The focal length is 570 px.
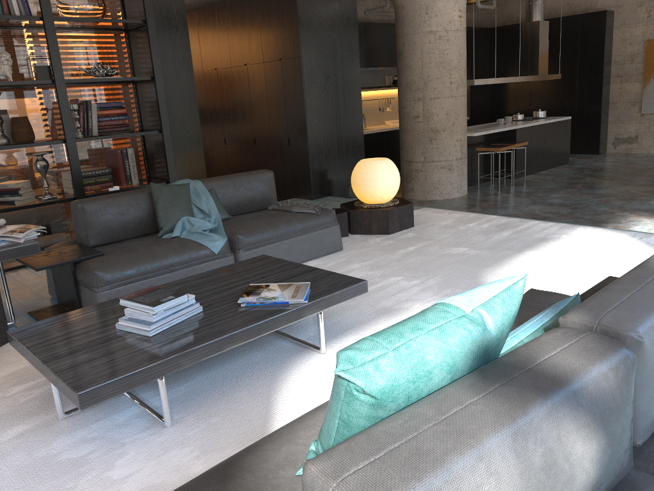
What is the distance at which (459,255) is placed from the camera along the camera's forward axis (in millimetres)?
4343

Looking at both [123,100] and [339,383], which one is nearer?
[339,383]

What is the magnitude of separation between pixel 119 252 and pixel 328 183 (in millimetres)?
3971

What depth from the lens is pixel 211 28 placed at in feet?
25.8

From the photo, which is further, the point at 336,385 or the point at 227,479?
the point at 227,479

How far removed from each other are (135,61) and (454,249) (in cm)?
379

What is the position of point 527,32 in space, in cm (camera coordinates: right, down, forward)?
(384, -407, 1086)

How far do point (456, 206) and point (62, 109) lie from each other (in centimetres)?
547

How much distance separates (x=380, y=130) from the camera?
11.7 metres

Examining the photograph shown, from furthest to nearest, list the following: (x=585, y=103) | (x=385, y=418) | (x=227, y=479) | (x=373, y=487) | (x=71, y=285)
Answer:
(x=585, y=103) → (x=71, y=285) → (x=227, y=479) → (x=385, y=418) → (x=373, y=487)

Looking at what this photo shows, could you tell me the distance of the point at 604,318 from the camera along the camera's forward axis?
1399mm

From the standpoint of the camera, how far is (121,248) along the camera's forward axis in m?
3.75

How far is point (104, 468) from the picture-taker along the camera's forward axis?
81.0 inches

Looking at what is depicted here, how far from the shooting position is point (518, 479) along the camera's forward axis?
0.99 metres

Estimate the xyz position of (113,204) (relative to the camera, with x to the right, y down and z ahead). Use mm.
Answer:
(-1492, -283, 3956)

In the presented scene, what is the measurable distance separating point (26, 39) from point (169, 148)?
5.15 feet

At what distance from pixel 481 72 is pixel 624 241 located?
10473 mm

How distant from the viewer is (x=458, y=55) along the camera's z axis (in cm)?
851

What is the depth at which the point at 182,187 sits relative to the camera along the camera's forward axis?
4188 millimetres

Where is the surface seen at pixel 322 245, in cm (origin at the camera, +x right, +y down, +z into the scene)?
(-3, 0, 455)

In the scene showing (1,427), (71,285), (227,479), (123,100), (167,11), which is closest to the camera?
(227,479)

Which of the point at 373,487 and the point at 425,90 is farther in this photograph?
the point at 425,90

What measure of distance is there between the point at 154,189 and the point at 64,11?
7.57 ft
